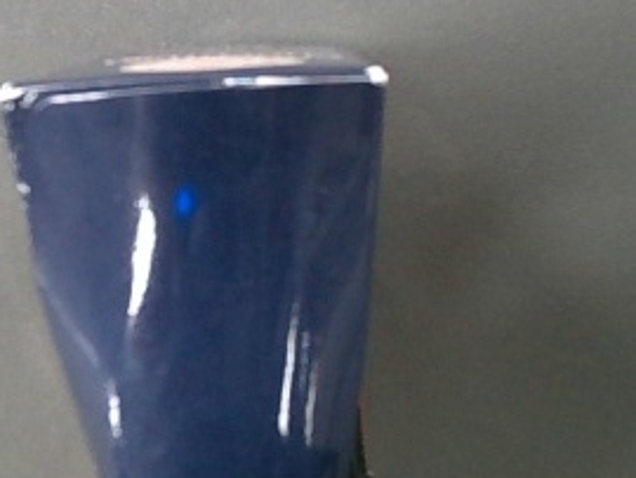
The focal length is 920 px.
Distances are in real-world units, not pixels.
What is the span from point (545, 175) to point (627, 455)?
80 mm

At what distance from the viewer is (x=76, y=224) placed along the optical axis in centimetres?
11.8

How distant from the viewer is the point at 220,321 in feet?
0.387

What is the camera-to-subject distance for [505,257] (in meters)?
0.238

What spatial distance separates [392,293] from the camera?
0.241m

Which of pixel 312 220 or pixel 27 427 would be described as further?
pixel 27 427

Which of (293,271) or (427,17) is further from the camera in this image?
(427,17)

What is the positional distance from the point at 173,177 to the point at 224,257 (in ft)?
0.040

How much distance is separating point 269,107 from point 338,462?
4.9 cm

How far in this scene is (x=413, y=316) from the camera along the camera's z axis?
0.797ft

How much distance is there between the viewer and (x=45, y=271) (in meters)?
0.123

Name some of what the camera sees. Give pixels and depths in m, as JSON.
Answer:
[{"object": "navy cookie box", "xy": [217, 347], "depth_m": 0.118}]

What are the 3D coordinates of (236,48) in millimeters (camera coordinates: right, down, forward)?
(-20, -48, 224)

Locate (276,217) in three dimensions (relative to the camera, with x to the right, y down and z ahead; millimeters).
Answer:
(-5, -3, 117)

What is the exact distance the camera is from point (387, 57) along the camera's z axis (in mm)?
226

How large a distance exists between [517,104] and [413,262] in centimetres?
4.8

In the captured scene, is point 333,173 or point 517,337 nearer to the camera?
point 333,173

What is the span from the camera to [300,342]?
0.398 ft
